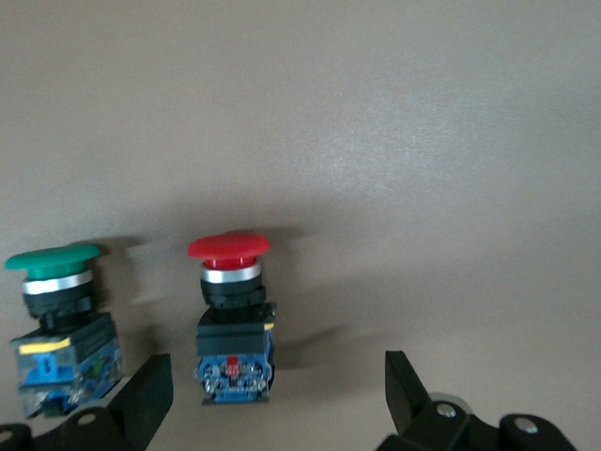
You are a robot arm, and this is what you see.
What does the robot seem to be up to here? Possibly getting ready to pick up a push button
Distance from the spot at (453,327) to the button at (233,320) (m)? 0.119 m
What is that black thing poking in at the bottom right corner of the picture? A gripper finger
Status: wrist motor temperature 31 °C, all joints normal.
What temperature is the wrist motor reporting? The wrist motor is reporting 31 °C.
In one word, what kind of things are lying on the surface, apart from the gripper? Buttons
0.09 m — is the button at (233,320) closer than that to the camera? no
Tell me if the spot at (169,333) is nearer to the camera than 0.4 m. yes
